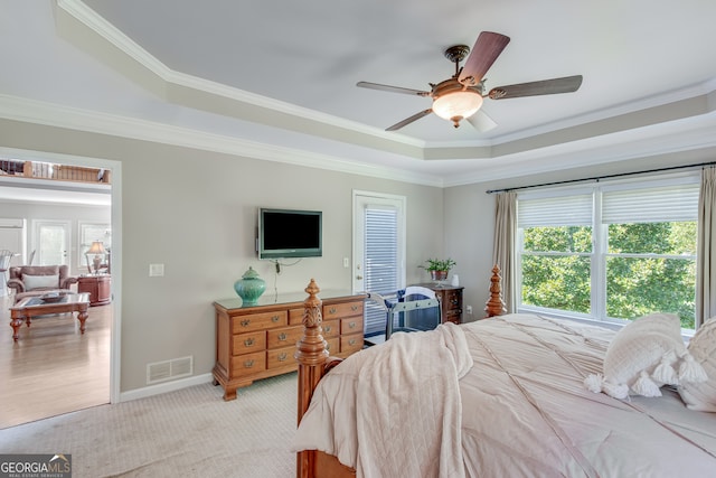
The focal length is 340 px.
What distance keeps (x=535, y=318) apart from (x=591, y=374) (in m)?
1.31

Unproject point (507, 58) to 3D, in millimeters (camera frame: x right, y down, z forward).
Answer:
(1072, -1292, 2430)

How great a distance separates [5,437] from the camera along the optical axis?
249cm

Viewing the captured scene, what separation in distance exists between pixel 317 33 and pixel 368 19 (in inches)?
13.6

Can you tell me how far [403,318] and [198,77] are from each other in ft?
10.7

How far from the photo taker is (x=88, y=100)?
2607 mm

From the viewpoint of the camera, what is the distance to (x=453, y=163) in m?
4.64

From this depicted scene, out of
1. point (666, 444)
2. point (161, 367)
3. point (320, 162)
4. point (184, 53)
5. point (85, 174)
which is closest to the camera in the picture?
point (666, 444)

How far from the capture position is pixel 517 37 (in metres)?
2.18

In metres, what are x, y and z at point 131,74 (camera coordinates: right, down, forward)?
(-1.55, -1.13, 2.32)

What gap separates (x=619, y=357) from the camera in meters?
1.48

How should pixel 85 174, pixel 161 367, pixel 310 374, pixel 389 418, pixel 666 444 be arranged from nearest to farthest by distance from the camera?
1. pixel 666 444
2. pixel 389 418
3. pixel 310 374
4. pixel 161 367
5. pixel 85 174

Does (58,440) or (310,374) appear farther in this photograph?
(58,440)

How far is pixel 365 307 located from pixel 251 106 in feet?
9.12

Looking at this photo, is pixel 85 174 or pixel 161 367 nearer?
pixel 161 367

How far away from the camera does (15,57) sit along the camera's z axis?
2.01 m

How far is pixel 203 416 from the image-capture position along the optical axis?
2.82m

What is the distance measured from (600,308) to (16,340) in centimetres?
777

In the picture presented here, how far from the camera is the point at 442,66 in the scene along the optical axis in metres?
2.55

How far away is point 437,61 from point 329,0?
0.96m

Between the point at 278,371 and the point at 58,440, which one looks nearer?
the point at 58,440

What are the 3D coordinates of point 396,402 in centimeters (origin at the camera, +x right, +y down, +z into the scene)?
(17, 70, 146)

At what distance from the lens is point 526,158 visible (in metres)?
4.27
